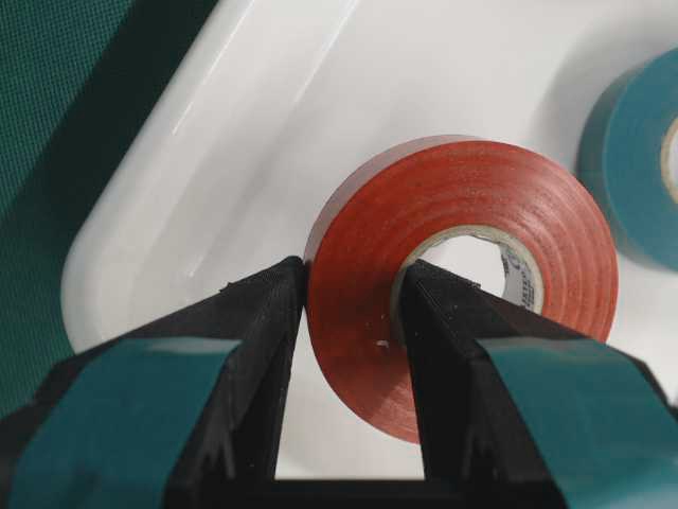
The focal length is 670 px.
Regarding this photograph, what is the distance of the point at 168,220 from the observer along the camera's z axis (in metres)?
0.19

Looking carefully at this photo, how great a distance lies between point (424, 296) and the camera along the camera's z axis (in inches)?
4.62

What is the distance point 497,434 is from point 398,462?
0.15 meters

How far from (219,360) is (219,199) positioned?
13.3 centimetres

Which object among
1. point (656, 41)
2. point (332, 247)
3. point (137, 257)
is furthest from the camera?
point (656, 41)

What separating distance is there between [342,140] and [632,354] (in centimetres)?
11.6

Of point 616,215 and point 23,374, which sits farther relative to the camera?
point 23,374

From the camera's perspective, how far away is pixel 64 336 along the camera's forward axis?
8.70 inches

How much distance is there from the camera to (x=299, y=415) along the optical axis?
8.48 inches

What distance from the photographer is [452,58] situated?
213 mm

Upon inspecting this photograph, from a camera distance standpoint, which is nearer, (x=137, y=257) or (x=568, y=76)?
(x=137, y=257)

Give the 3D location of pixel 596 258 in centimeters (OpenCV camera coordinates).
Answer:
(5.6, 0.2, 13.9)

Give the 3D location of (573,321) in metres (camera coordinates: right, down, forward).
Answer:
(0.052, 0.015, 0.142)

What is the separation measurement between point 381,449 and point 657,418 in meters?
0.15

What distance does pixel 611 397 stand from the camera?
0.244ft

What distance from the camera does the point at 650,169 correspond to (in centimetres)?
19.6

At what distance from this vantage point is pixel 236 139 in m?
0.20

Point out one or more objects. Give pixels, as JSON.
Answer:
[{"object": "red roll", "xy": [466, 277]}]
